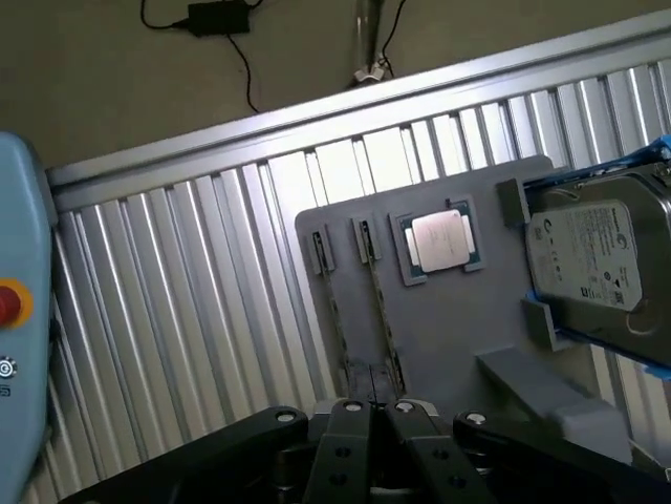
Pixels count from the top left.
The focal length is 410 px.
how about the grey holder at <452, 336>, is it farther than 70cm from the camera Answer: No
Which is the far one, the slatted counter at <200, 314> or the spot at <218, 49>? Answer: spot at <218, 49>
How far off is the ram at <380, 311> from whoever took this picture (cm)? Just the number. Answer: 32.8
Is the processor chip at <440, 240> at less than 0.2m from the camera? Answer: No
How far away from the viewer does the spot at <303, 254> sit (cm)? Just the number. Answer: 33.3
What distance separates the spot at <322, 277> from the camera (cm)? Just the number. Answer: 33.2
